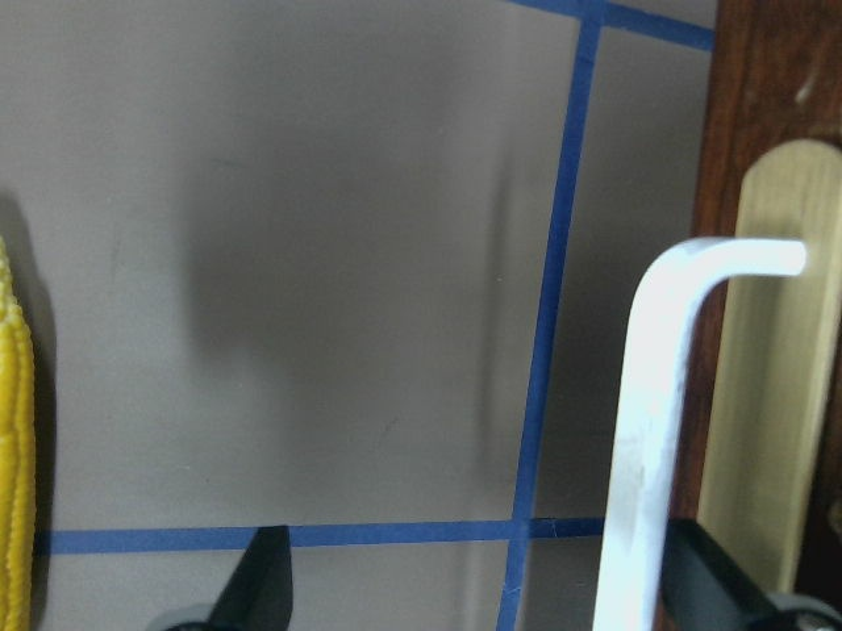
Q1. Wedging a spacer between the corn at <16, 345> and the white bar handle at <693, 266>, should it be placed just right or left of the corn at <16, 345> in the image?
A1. Right.

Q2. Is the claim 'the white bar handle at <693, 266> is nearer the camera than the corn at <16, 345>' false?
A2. No.

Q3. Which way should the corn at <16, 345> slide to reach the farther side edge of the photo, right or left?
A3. Right.

